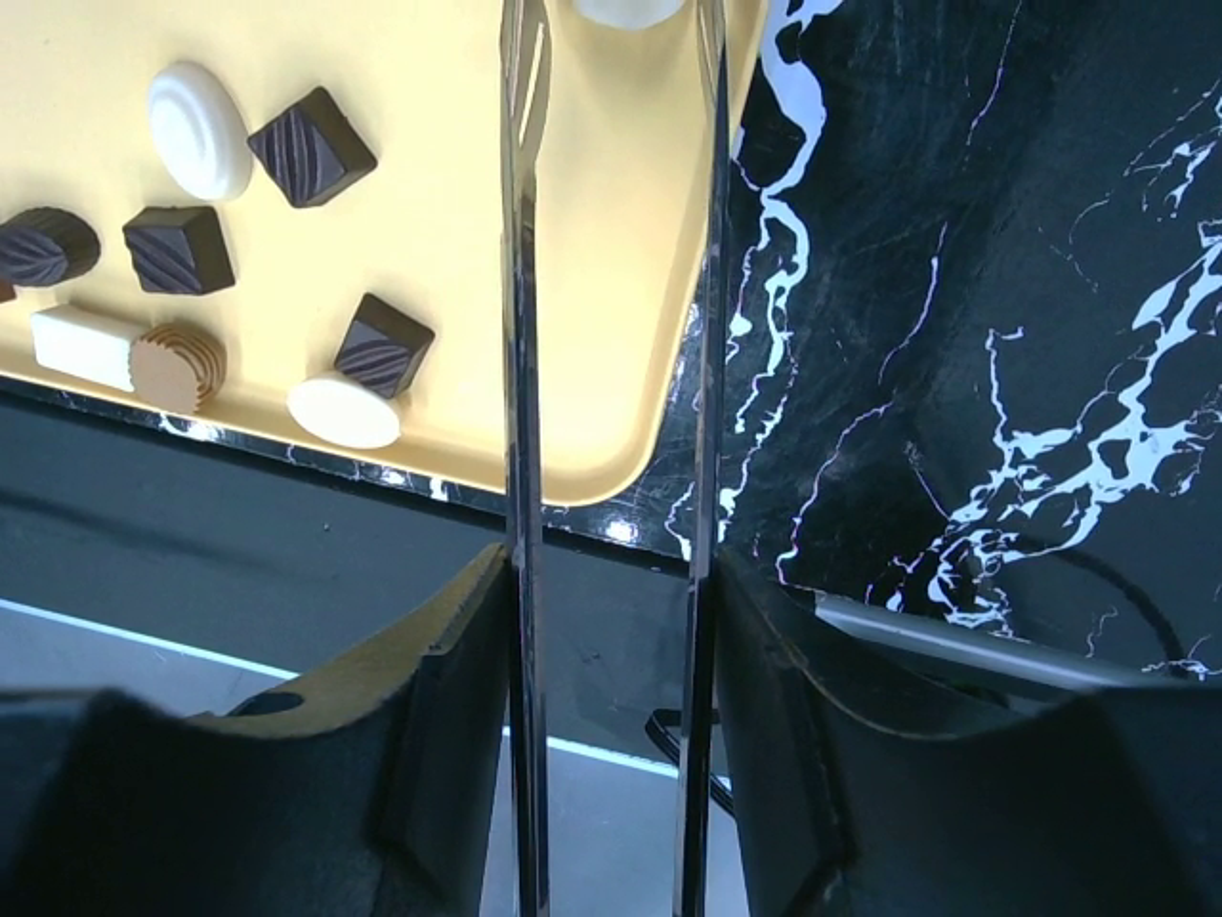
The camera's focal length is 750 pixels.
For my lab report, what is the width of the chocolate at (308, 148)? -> 2.9 cm
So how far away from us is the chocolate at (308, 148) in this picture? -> 21.8 cm
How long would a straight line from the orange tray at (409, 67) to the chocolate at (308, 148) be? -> 3.8 cm
